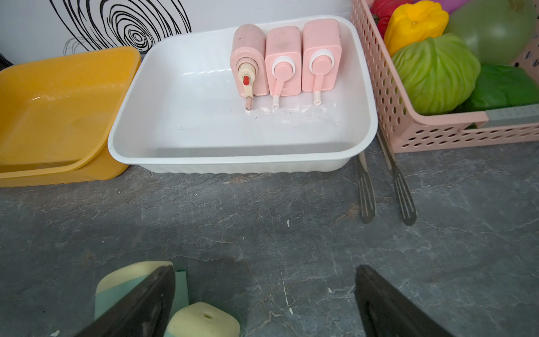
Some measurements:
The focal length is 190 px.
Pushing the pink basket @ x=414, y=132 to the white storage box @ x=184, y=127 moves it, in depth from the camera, farther
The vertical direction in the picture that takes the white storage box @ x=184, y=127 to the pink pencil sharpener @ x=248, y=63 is up.
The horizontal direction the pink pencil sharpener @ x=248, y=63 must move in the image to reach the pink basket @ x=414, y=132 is right.
